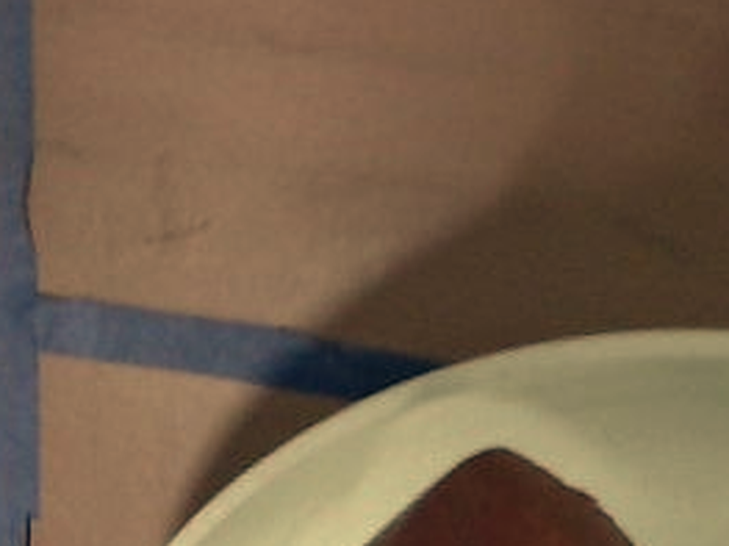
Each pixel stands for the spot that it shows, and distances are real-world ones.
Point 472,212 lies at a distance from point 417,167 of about 1.0 cm.
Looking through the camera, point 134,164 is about 19.5 cm away.
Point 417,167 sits 18.7 cm from the camera.
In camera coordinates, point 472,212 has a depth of 18.9 cm.
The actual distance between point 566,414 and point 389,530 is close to 4.3 cm.
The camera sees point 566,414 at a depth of 19.1 cm.
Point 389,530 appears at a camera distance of 15.9 cm.
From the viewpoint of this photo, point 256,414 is 20.8 cm away.
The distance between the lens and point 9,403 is 21.5 cm.
